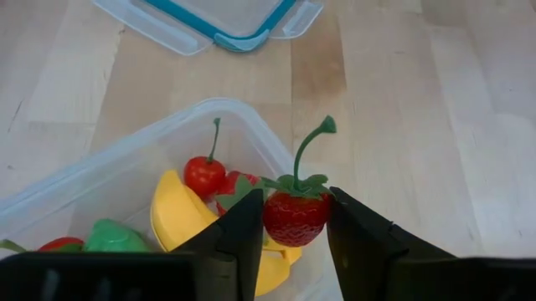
If a robot used the small red toy strawberry at (295, 215)'s position as its estimate of where the yellow toy banana at (181, 219) is, which way would that estimate be off in the image, right or left? Return JSON. -> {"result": "right"}
From the camera's spot, on which side of the small red toy strawberry at (295, 215) should I tell someone to look for the yellow toy banana at (181, 219), left or right? Return JSON. -> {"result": "left"}
If this image is rotated 90 degrees counterclockwise, would the green stem at (213, 148) end up above or below the gripper? Return JSON. -> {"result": "below"}
